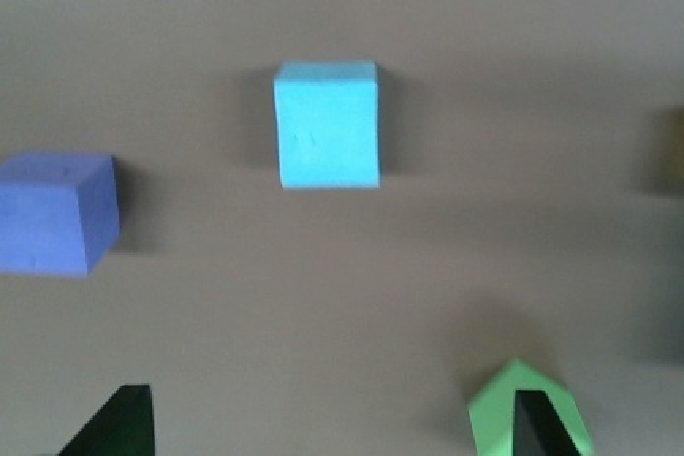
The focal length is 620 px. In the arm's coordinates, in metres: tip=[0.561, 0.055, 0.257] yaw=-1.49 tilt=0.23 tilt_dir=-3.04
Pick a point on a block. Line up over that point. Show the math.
Block: at (46, 208)
Where the gripper would land: (354, 163)
Error right in the image ≈ -0.186 m
Error up in the image ≈ -0.025 m
Image right, in the arm's axes = (cos(yaw), sin(yaw)) = (cos(-1.49), sin(-1.49)) = (0.081, -0.997)
Image up, in the arm's axes = (-sin(yaw), cos(yaw)) = (0.997, 0.081)
Move = error right · image right + error up · image up = -0.186 · (0.081, -0.997) + (-0.025) · (0.997, 0.081) = (-0.040, 0.183) m
New position = tip + move = (0.561, 0.055) + (-0.040, 0.183) = (0.521, 0.238) m
Length of the move = √((-0.040)² + 0.183²) = 0.187 m
Already lined up (within 0.02 m)? 0.187 ≥ 0.02, so no
